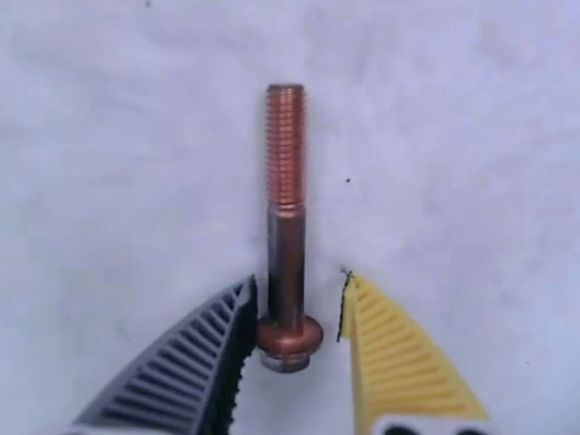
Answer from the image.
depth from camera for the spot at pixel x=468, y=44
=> roughly 115 mm
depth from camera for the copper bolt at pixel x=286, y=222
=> roughly 120 mm
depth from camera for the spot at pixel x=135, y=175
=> roughly 122 mm
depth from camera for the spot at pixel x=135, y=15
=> roughly 107 mm
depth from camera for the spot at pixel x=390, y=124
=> roughly 121 mm
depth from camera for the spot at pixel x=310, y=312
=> roughly 142 mm
